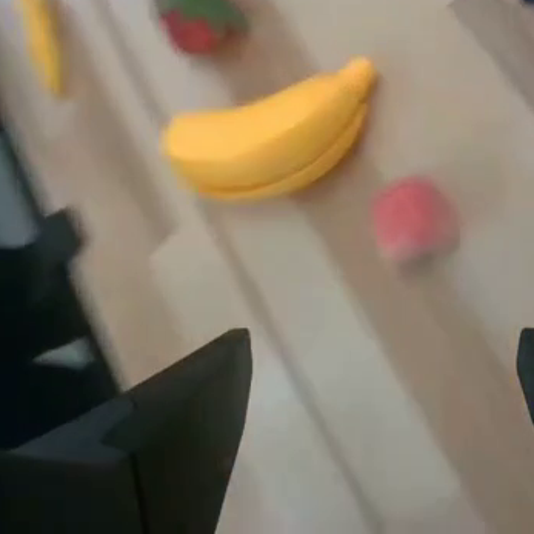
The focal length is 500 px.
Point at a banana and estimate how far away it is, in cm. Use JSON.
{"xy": [268, 133], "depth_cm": 17.3}
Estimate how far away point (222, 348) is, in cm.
9.2
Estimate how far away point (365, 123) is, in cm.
19.0
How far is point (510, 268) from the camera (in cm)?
16.7
